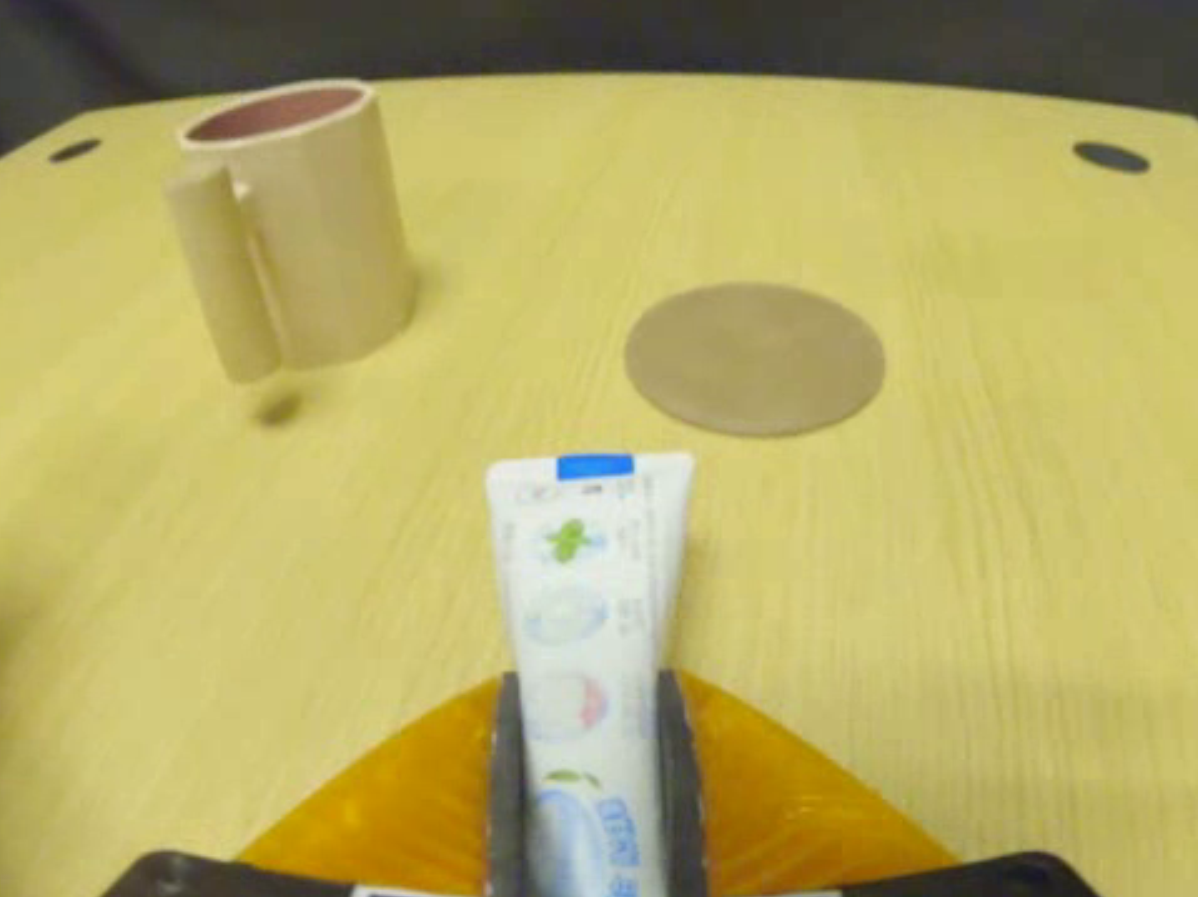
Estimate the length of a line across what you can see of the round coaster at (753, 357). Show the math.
Physical span ≈ 9.4 cm
Edges: (625, 359), (885, 359)
Span in the image = 885 - 625 = 260 px
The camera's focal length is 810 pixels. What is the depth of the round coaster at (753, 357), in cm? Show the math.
Depth = focal length * physical span / span in the image = 810 * 9.4 / 260 = 29.3 cm
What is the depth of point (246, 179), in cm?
23.7
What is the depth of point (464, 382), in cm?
28.2
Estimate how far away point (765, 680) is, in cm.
17.3
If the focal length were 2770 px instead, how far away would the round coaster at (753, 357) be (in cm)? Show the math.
Depth = focal length * physical span / span in the image = 2770 * 9.4 / 260 = 100.1 cm
